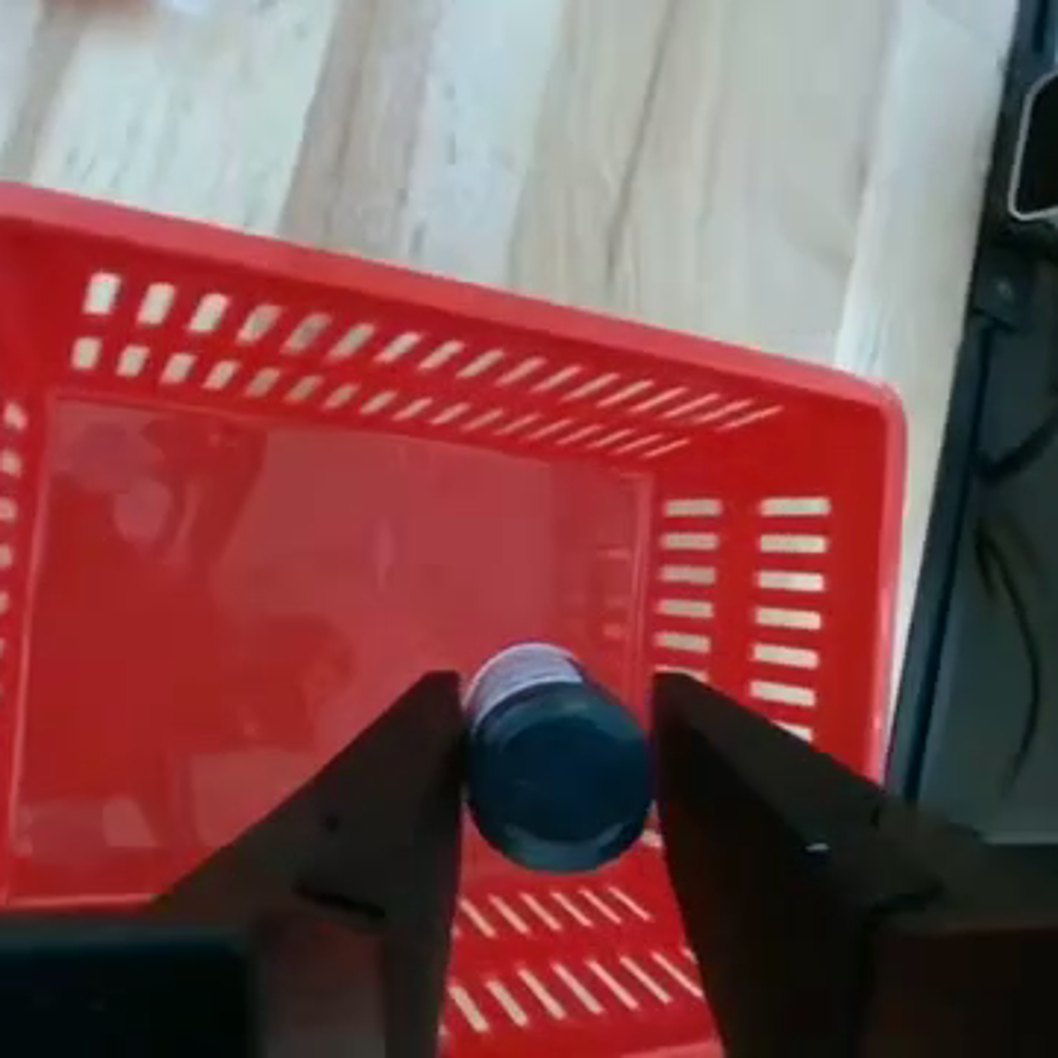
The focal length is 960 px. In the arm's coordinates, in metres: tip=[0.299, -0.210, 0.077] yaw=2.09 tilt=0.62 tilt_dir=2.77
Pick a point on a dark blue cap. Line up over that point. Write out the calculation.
Dark blue cap: at (551, 768)
Going straight down, the gripper lands at: (551, 704)
Offset right in the image ≈ -0.008 m
Offset up in the image ≈ -0.004 m
Image right, in the arm's axes = (cos(yaw), sin(yaw)) = (cos(2.09), sin(2.09)) = (-0.496, 0.868)
Image up, in the arm's axes = (-sin(yaw), cos(yaw)) = (-0.868, -0.496)
Move = offset right · image right + offset up · image up = -0.008 · (-0.496, 0.868) + (-0.004) · (-0.868, -0.496) = (0.007, -0.005) m
New position = tip + move = (0.299, -0.210) + (0.007, -0.005) = (0.306, -0.215) m
Distance to move = √(0.007² + (-0.005)²) = 0.009 m
Lined up to begin with (within 0.02 m)? 0.009 < 0.02, so yes
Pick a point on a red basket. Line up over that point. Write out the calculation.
Red basket: at (395, 280)
Going straight down, the gripper lands at: (551, 704)
Offset right in the image ≈ -0.010 m
Offset up in the image ≈ 0.053 m
Image right, in the arm's axes = (cos(yaw), sin(yaw)) = (cos(2.09), sin(2.09)) = (-0.496, 0.868)
Image up, in the arm's axes = (-sin(yaw), cos(yaw)) = (-0.868, -0.496)
Move = offset right · image right + offset up · image up = -0.010 · (-0.496, 0.868) + 0.053 · (-0.868, -0.496) = (-0.041, -0.035) m
New position = tip + move = (0.299, -0.210) + (-0.041, -0.035) = (0.258, -0.245) m
Distance to move = √((-0.041)² + (-0.035)²) = 0.054 m
Lined up to begin with (within 0.02 m)? 0.054 ≥ 0.02, so no
